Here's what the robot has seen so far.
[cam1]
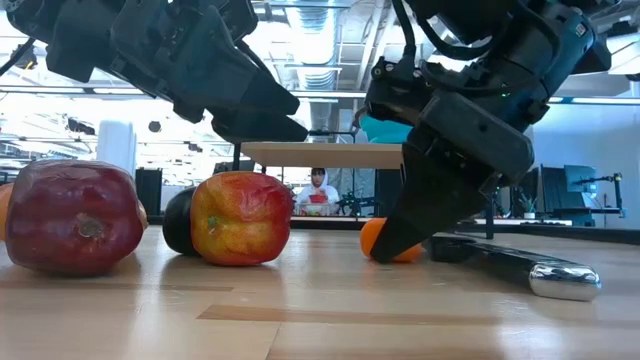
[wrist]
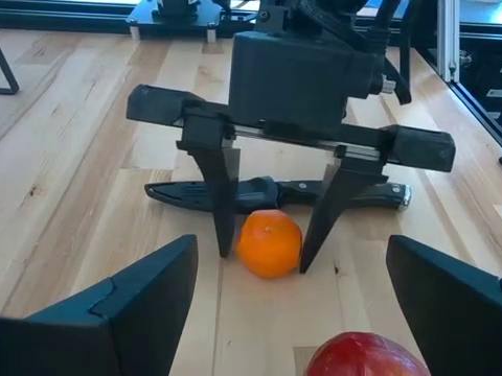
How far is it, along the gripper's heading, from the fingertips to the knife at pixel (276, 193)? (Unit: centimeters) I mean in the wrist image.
13.6
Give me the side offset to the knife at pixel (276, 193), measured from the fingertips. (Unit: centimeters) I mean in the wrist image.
0.4 to the left
